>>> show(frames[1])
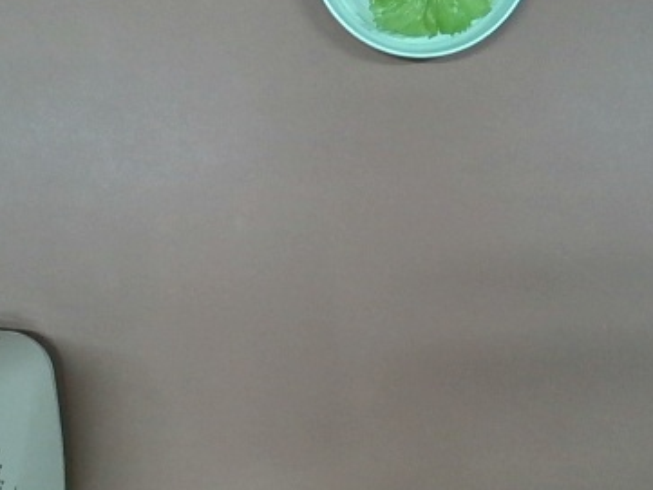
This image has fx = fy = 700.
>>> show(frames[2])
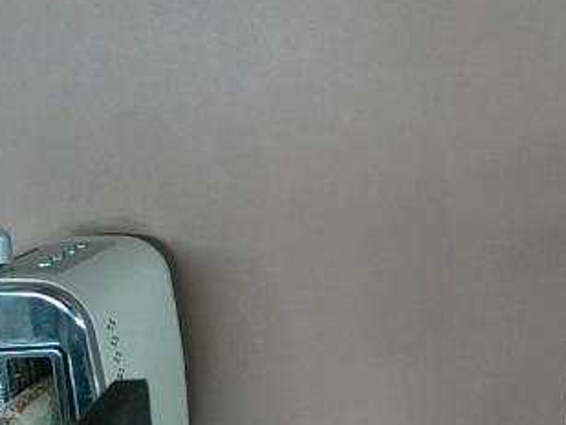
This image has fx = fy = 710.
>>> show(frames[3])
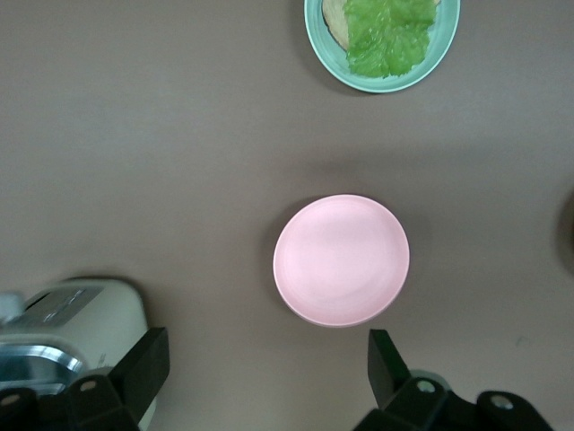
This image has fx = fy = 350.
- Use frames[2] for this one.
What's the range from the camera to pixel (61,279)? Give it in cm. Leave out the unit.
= 58.5
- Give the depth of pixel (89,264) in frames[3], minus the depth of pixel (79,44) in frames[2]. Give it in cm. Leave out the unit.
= -20.2
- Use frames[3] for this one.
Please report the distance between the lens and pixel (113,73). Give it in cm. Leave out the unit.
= 44.8
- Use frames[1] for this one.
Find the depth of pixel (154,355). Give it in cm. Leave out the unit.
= 67.4
